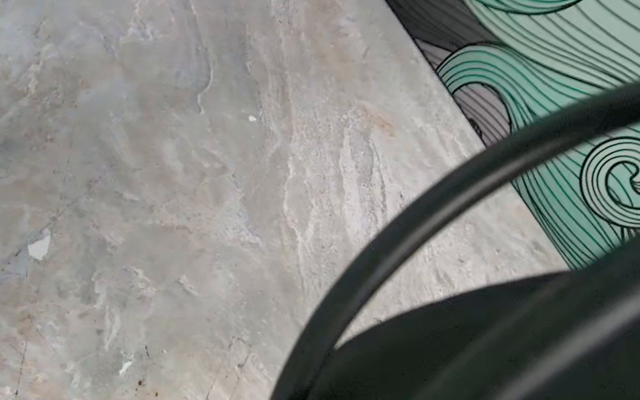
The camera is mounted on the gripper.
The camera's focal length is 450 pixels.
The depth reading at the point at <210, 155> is 44.6 centimetres.
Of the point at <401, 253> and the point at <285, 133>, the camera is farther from the point at <285, 133>.
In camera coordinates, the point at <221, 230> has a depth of 41.4 centimetres.
